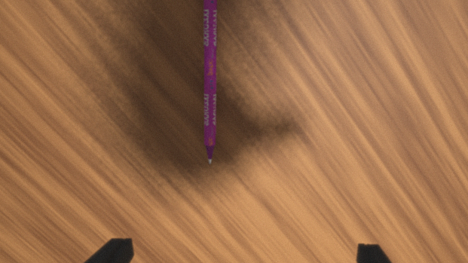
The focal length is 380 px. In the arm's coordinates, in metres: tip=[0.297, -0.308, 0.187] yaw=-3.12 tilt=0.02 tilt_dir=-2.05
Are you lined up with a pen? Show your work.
Pen: pixel (210, 61)
Spot straight below the gripper: (261, 120)
Error right in the image ≈ -0.033 m
Error up in the image ≈ 0.042 m
Image right, in the arm's axes = (cos(yaw), sin(yaw)) = (cos(-3.12), sin(-3.12)) = (-1.000, -0.022)
Image up, in the arm's axes = (-sin(yaw), cos(yaw)) = (0.022, -1.000)
Move = error right × image right + error up × image up = -0.033 × (-1.000, -0.022) + 0.042 × (0.022, -1.000) = (0.034, -0.041) m
Goal = tip + move = (0.297, -0.308) + (0.034, -0.041) = (0.331, -0.349) m
Distance to move = √(0.034² + (-0.041)²) = 0.053 m
Lined up (within 0.02 m)? 0.053 ≥ 0.02, so no
